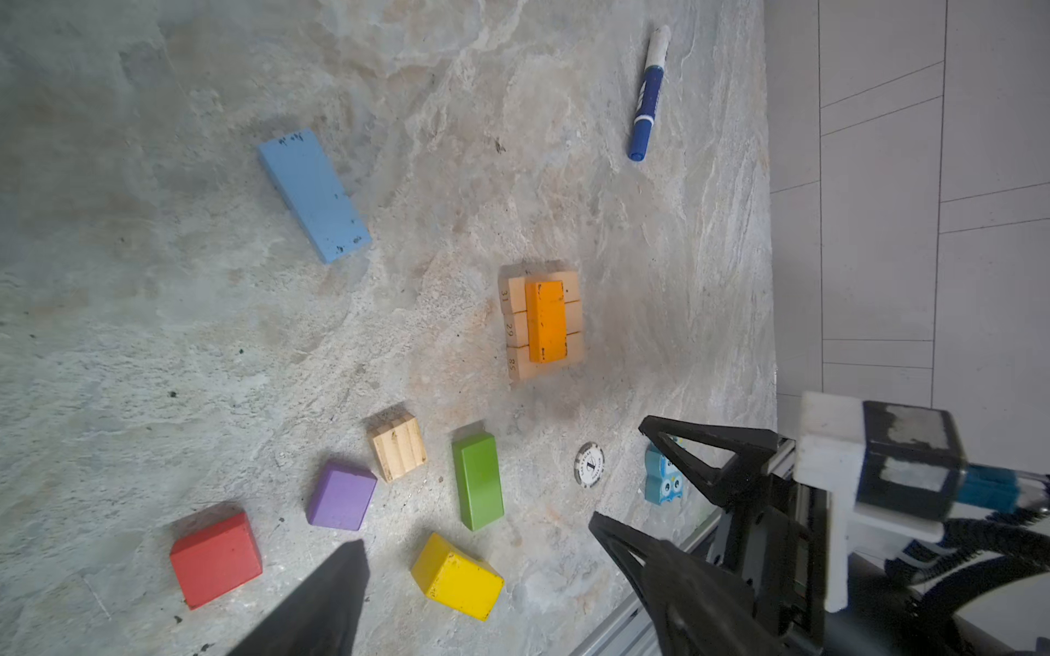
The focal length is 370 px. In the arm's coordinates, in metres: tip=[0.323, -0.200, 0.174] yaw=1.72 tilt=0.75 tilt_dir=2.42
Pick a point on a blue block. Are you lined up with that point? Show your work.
Blue block: pixel (293, 158)
Going straight down, the gripper lands at: (347, 436)
Offset right in the image ≈ -0.031 m
Offset up in the image ≈ 0.145 m
Image right, in the arm's axes = (cos(yaw), sin(yaw)) = (cos(1.72), sin(1.72)) = (-0.149, 0.989)
Image up, in the arm's axes = (-sin(yaw), cos(yaw)) = (-0.989, -0.149)
Move = offset right × image right + offset up × image up = -0.031 × (-0.149, 0.989) + 0.145 × (-0.989, -0.149) = (-0.139, -0.052) m
New position = tip + move = (0.323, -0.200) + (-0.139, -0.052) = (0.184, -0.252) m
Distance to move = √((-0.139)² + (-0.052)²) = 0.148 m
Lined up (within 0.02 m)? 0.148 ≥ 0.02, so no
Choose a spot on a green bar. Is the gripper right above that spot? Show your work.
Green bar: pixel (476, 458)
Going straight down, the gripper lands at: (347, 436)
Offset right in the image ≈ 0.084 m
Offset up in the image ≈ -0.025 m
Image right, in the arm's axes = (cos(yaw), sin(yaw)) = (cos(1.72), sin(1.72)) = (-0.149, 0.989)
Image up, in the arm's axes = (-sin(yaw), cos(yaw)) = (-0.989, -0.149)
Move = offset right × image right + offset up × image up = 0.084 × (-0.149, 0.989) + (-0.025) × (-0.989, -0.149) = (0.012, 0.087) m
New position = tip + move = (0.323, -0.200) + (0.012, 0.087) = (0.335, -0.113) m
Distance to move = √(0.012² + 0.087²) = 0.088 m
Lined up (within 0.02 m)? 0.088 ≥ 0.02, so no
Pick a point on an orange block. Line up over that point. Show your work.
Orange block: pixel (544, 294)
Going straight down, the gripper lands at: (347, 436)
Offset right in the image ≈ 0.133 m
Offset up in the image ≈ 0.088 m
Image right, in the arm's axes = (cos(yaw), sin(yaw)) = (cos(1.72), sin(1.72)) = (-0.149, 0.989)
Image up, in the arm's axes = (-sin(yaw), cos(yaw)) = (-0.989, -0.149)
Move = offset right × image right + offset up × image up = 0.133 × (-0.149, 0.989) + 0.088 × (-0.989, -0.149) = (-0.107, 0.118) m
New position = tip + move = (0.323, -0.200) + (-0.107, 0.118) = (0.216, -0.082) m
Distance to move = √((-0.107)² + 0.118²) = 0.159 m
Lined up to begin with (within 0.02 m)? 0.159 ≥ 0.02, so no
